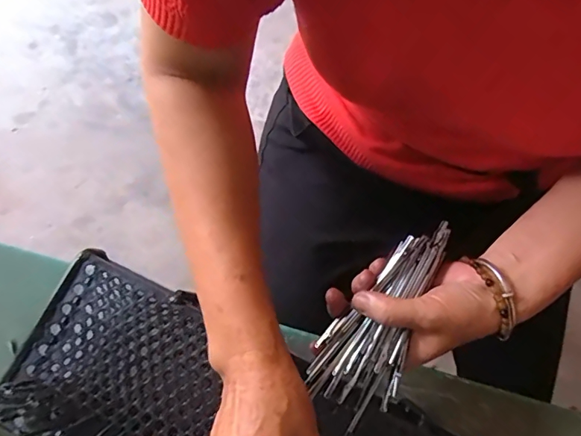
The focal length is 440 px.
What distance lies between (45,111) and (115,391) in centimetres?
103.1

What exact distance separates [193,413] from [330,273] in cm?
21.5

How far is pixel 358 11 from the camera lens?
0.263m

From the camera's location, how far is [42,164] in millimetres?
1112

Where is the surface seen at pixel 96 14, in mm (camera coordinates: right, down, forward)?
(-523, -549, 1215)

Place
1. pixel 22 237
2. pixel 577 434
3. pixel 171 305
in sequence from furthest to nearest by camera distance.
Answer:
pixel 22 237 → pixel 577 434 → pixel 171 305

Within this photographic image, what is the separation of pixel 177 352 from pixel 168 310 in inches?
1.35

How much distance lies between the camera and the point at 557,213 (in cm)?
33.4

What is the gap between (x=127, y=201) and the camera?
1109mm

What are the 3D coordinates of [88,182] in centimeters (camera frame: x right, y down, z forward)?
(-50.0, -8.8, 111.7)

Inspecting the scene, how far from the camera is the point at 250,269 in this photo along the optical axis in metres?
0.294

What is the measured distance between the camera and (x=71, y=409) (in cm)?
34.8

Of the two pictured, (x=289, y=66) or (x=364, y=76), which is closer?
(x=364, y=76)

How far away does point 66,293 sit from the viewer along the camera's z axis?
36.6cm

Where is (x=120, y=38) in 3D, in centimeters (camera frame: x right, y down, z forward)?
(-44.9, -47.5, 118.9)

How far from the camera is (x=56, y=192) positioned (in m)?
1.104

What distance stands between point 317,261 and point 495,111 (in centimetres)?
25.5

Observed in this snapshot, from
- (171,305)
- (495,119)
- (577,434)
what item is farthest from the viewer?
(577,434)

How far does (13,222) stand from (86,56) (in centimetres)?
46.9

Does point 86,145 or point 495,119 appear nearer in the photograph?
point 495,119

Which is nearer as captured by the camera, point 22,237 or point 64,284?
point 64,284

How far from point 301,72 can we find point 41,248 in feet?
2.863

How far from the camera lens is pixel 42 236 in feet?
3.533
